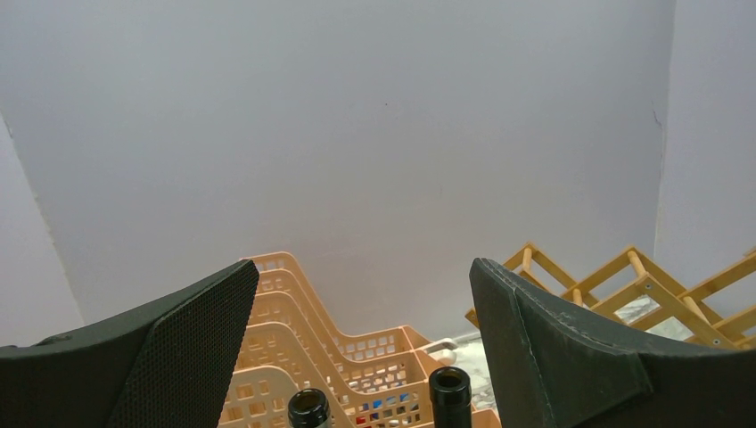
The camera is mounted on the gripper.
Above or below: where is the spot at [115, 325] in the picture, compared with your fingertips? Below
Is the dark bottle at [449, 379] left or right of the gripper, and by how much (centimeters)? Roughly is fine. Right: 6 centimeters
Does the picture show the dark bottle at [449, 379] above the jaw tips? No
